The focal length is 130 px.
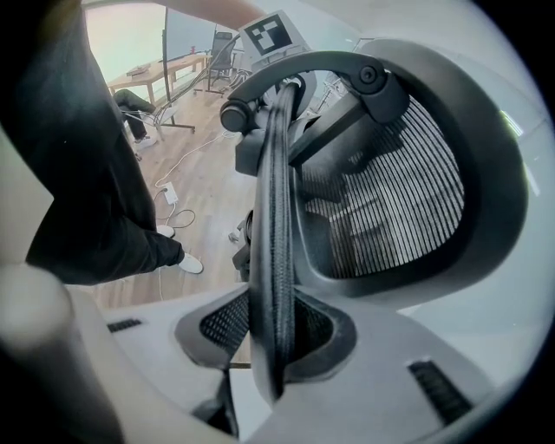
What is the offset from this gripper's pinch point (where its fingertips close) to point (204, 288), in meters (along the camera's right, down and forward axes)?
(-0.530, 0.447, 0.729)

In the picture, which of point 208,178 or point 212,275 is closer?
point 212,275

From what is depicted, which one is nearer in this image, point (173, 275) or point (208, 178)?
point (173, 275)

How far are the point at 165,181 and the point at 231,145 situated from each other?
2.676 ft

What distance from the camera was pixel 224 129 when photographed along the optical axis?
4.586 feet

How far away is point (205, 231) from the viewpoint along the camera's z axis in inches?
38.66

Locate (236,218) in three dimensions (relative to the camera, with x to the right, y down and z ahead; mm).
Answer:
(-349, -19, 1102)

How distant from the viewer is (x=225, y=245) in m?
1.003

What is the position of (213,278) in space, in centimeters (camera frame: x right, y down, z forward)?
(-47.5, 43.7, 88.6)

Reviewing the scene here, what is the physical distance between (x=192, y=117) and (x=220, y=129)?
497mm

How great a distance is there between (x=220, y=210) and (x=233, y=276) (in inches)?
22.10

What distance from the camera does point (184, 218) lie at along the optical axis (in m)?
0.951

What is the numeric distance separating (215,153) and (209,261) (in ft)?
3.599

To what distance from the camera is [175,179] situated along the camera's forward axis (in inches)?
39.99

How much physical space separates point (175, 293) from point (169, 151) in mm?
1383

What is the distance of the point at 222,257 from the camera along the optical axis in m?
0.964

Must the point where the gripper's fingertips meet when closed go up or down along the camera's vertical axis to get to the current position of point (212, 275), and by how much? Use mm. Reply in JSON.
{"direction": "down", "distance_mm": 358}

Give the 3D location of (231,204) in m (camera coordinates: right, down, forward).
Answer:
(-0.401, -0.152, 1.132)

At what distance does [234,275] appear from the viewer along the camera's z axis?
37.14 inches

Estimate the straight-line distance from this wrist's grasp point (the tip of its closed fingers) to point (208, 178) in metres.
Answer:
1.300

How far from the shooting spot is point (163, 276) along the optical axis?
0.753 meters

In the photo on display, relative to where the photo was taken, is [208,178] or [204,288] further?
[208,178]

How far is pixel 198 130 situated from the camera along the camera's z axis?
1.267m

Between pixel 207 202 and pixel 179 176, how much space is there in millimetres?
414
